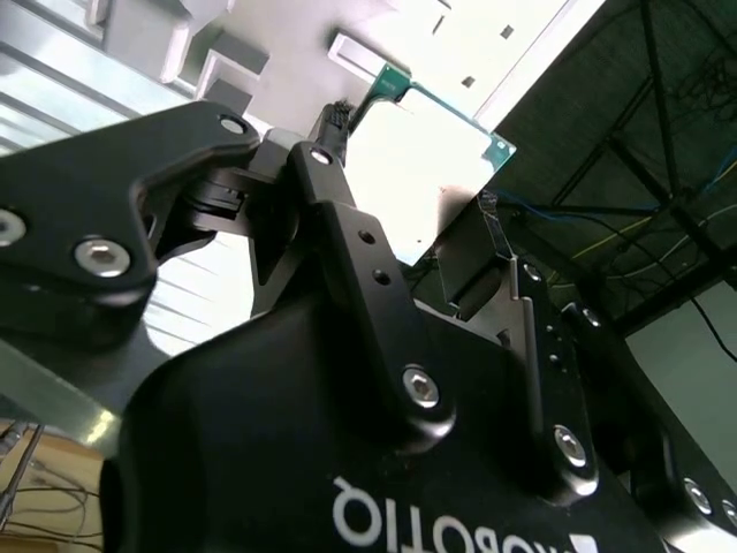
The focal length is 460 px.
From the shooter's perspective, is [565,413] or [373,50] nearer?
[565,413]

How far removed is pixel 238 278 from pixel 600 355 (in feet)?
1.303

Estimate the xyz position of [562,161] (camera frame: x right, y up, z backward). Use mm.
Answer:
(547, 315, -1264)

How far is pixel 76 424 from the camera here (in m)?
0.062

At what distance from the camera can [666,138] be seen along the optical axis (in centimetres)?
102.9

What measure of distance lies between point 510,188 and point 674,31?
511mm

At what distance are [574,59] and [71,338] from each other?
4.153 ft

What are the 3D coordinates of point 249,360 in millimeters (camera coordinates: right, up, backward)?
(-17, -13, -68)

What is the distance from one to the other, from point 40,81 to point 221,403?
1.211ft

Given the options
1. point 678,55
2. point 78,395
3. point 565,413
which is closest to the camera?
point 78,395

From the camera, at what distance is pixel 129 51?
0.597 feet

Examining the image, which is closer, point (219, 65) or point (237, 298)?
point (219, 65)

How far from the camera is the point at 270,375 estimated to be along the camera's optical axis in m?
0.068

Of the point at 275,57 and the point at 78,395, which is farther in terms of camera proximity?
the point at 275,57

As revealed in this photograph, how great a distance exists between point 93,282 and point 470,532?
2.46 inches

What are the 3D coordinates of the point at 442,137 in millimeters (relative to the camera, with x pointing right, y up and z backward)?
(25, 44, -146)

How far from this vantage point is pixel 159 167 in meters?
0.083

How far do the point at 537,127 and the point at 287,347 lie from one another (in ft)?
4.191

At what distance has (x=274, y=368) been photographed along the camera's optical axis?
6.9cm

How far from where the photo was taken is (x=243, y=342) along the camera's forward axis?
7.0 cm

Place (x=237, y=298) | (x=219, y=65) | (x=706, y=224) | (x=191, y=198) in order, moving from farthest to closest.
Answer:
(x=706, y=224) → (x=237, y=298) → (x=219, y=65) → (x=191, y=198)

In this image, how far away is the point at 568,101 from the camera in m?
1.149

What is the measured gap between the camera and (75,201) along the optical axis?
2.69 inches
